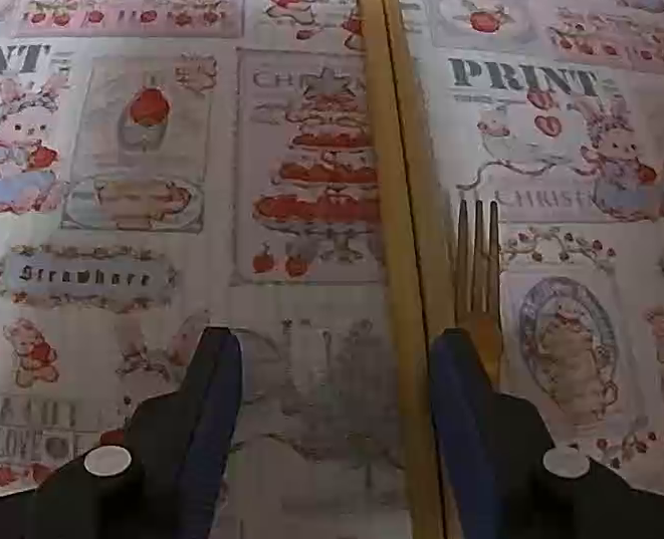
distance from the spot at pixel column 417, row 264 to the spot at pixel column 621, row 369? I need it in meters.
0.061 meters
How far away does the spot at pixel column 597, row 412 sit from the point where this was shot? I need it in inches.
5.5 inches
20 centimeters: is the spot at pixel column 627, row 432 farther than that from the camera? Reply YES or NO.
NO
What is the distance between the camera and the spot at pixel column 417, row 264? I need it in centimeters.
14.5 centimeters
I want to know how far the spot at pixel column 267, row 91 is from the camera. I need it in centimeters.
16.5 centimeters
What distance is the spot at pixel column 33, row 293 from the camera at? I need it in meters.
0.132 meters
